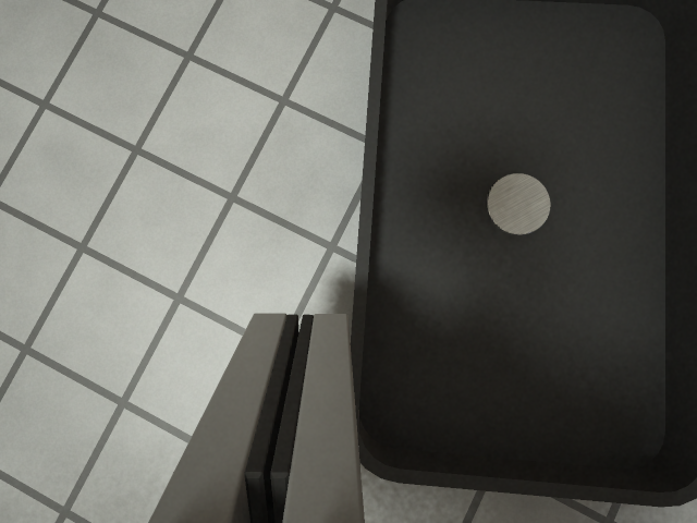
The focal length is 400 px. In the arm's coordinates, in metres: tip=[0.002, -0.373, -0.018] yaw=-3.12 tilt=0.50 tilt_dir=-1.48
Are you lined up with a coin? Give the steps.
Coin: pixel (517, 204)
Going straight down, the gripper lands at: (323, 331)
Gap right in the image ≈ 0.068 m
Gap up in the image ≈ 0.045 m
Image right, in the arm's axes = (cos(yaw), sin(yaw)) = (cos(-3.12), sin(-3.12)) = (-1.000, -0.022)
Image up, in the arm's axes = (-sin(yaw), cos(yaw)) = (0.022, -1.000)
Move = gap right · image right + gap up · image up = 0.068 · (-1.000, -0.022) + 0.045 · (0.022, -1.000) = (-0.067, -0.046) m
Goal = tip + move = (0.002, -0.373) + (-0.067, -0.046) = (-0.065, -0.419) m
Length of the move = √((-0.067)² + (-0.046)²) = 0.081 m
Lined up (within 0.02 m)? 0.081 ≥ 0.02, so no
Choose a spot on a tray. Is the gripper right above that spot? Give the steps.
Tray: pixel (551, 306)
Going straight down, the gripper lands at: (323, 331)
Gap right in the image ≈ 0.079 m
Gap up in the image ≈ 0.009 m
Image right, in the arm's axes = (cos(yaw), sin(yaw)) = (cos(-3.12), sin(-3.12)) = (-1.000, -0.022)
Image up, in the arm's axes = (-sin(yaw), cos(yaw)) = (0.022, -1.000)
Move = gap right · image right + gap up · image up = 0.079 · (-1.000, -0.022) + 0.009 · (0.022, -1.000) = (-0.079, -0.011) m
Goal = tip + move = (0.002, -0.373) + (-0.079, -0.011) = (-0.077, -0.384) m
Length of the move = √((-0.079)² + (-0.011)²) = 0.080 m
Lined up (within 0.02 m)? 0.080 ≥ 0.02, so no
